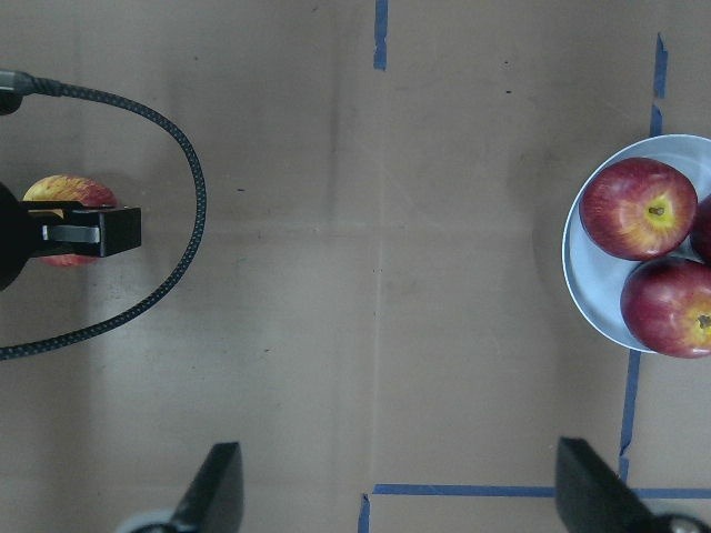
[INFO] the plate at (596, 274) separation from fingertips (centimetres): 34.6
